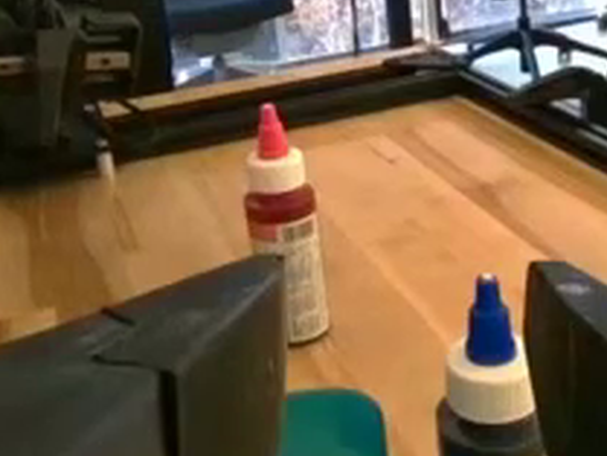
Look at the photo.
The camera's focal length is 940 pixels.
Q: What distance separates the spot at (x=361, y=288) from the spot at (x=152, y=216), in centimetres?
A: 18.7 cm
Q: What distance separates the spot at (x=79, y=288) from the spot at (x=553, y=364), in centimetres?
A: 48.6 cm
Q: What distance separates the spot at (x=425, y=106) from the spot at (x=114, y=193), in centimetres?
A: 27.4 cm
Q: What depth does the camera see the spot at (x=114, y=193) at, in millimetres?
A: 692 mm
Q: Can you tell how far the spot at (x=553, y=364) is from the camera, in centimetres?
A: 9.6 cm
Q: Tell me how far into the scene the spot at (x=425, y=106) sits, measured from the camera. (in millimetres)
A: 796 mm
